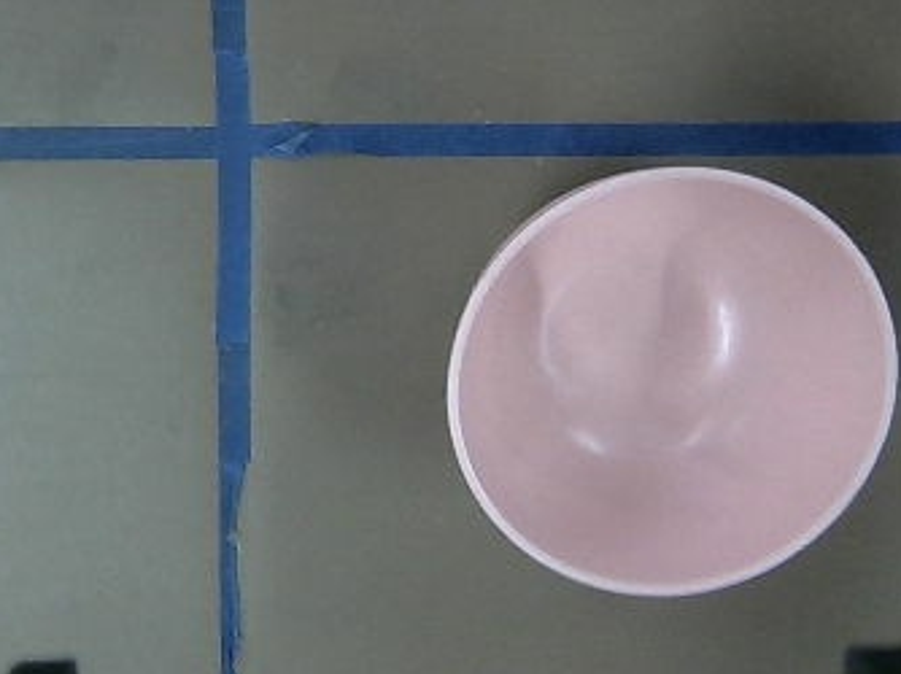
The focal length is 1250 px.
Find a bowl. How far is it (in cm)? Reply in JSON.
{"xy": [670, 381], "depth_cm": 38.5}
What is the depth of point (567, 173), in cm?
37.5
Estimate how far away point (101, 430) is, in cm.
38.4
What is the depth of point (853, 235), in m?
0.380
